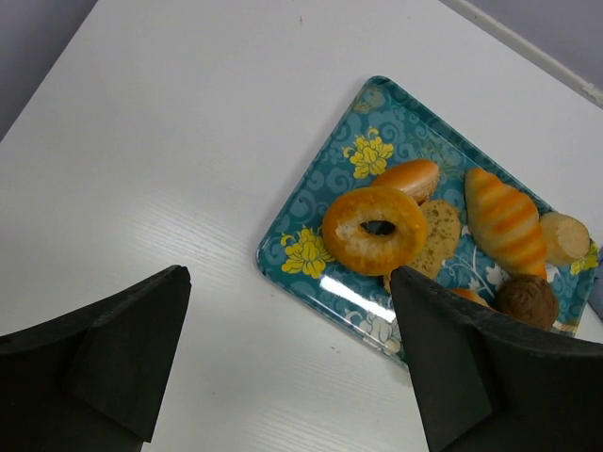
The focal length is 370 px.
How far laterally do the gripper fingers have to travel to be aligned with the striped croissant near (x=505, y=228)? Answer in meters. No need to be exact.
Right by 0.22 meters.

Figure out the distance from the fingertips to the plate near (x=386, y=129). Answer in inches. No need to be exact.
13 inches.

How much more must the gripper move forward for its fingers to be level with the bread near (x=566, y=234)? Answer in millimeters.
180 millimeters.

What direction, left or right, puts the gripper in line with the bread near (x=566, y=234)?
Right.

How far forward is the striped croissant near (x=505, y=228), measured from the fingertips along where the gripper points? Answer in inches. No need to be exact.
7 inches.

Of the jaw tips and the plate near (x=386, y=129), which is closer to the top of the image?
The plate near (x=386, y=129).

